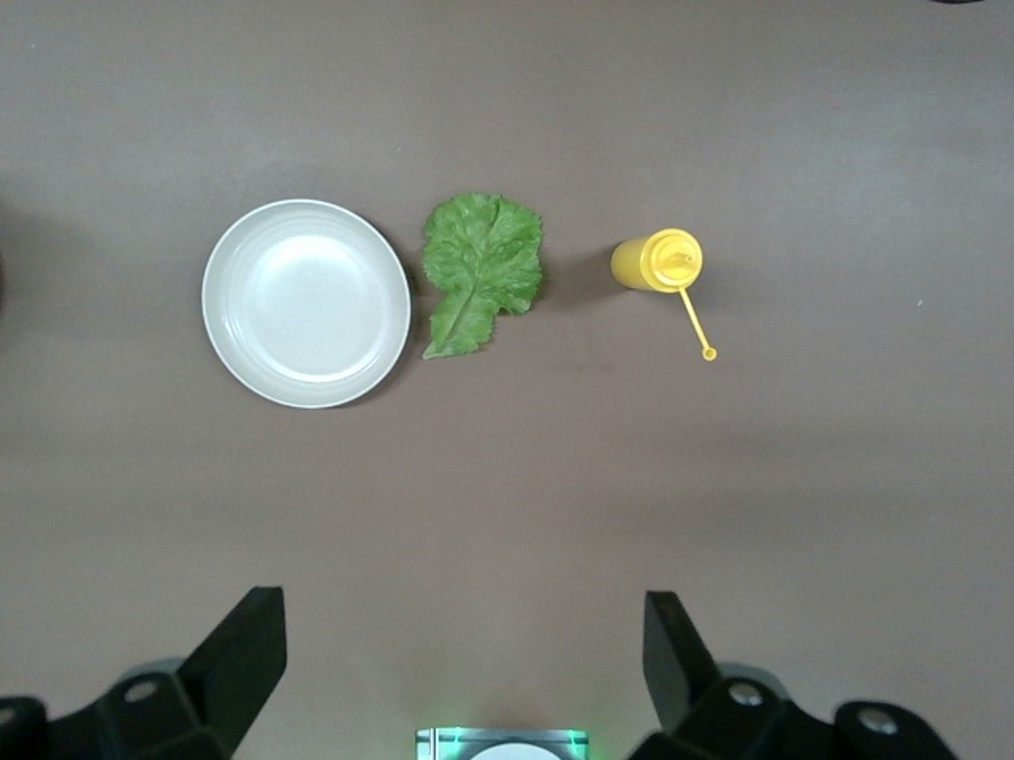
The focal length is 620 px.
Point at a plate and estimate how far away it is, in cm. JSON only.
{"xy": [304, 293], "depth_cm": 60.0}
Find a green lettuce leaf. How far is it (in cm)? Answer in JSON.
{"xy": [484, 238], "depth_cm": 57.6}
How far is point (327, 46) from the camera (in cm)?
56.4
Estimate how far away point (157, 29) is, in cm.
56.2
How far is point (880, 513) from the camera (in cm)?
64.4
